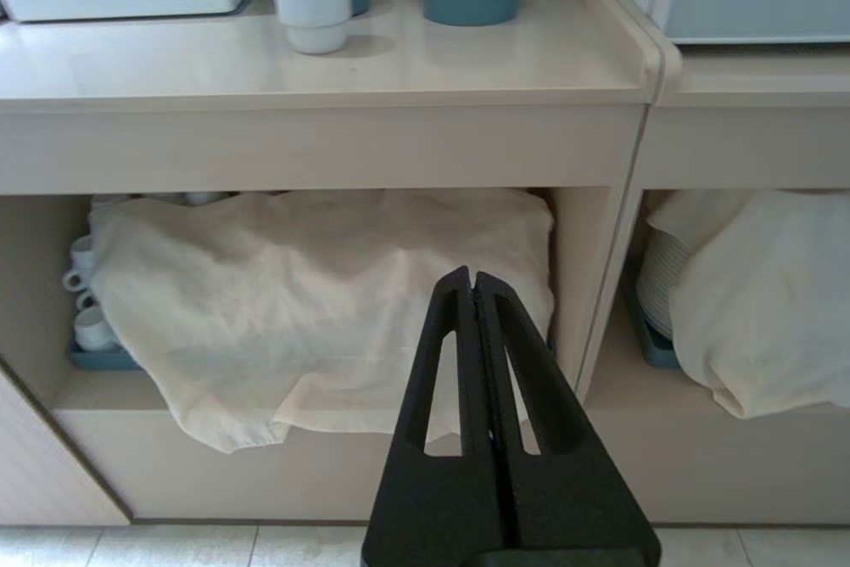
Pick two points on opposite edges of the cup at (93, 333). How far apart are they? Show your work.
Physical size ≈ 7.0 cm
Edge pixels: (82, 311), (102, 351)
Apparent size = √((102 - 82)² + (351 - 311)²) = 45 px
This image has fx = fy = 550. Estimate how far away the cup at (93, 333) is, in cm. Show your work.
Distance = focal length × physical size / apparent size = 550 × 7.0 / 45 = 85.6 cm
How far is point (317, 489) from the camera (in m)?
1.006
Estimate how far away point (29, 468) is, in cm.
94.4
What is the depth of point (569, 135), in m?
0.529
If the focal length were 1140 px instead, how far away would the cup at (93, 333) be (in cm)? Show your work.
Distance = focal length × physical size / apparent size = 1140 × 7.0 / 45 = 177.3 cm
